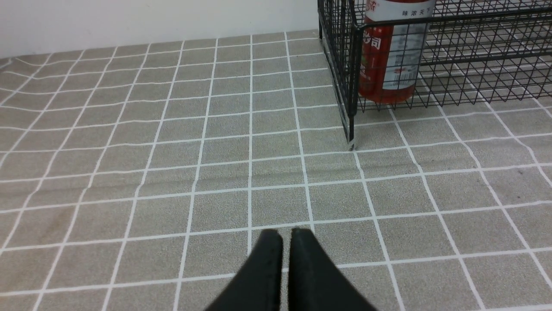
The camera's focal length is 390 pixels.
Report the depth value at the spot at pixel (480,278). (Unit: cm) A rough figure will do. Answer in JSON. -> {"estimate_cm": 25}
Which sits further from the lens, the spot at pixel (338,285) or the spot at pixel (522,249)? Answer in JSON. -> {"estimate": "spot at pixel (522,249)"}
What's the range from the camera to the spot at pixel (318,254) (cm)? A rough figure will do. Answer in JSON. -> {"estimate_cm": 10}
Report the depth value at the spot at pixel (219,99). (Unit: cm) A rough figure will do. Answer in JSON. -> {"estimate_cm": 43}
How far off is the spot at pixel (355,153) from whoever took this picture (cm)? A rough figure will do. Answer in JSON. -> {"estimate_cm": 35}
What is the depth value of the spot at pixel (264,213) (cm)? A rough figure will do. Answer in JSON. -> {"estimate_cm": 30}
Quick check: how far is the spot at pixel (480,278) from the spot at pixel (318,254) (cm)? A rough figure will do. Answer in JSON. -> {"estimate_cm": 21}
